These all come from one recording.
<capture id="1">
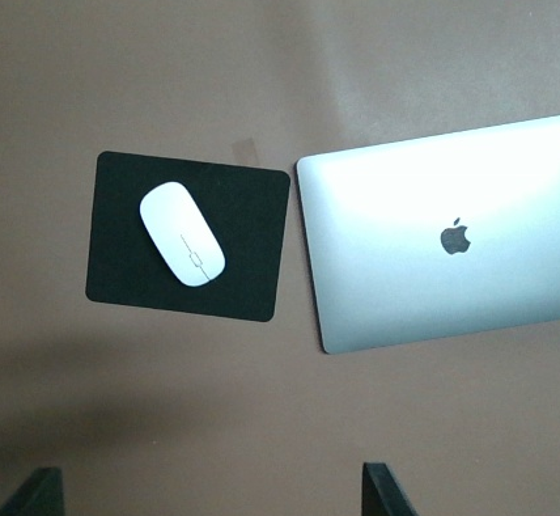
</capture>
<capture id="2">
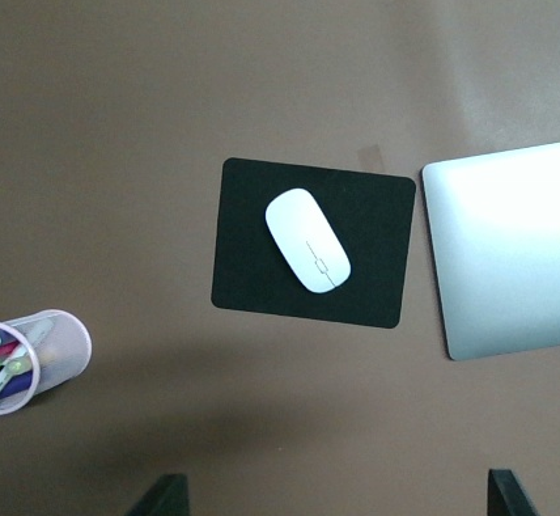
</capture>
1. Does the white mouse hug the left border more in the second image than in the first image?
no
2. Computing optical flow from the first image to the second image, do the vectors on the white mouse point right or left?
right
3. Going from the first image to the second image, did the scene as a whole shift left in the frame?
no
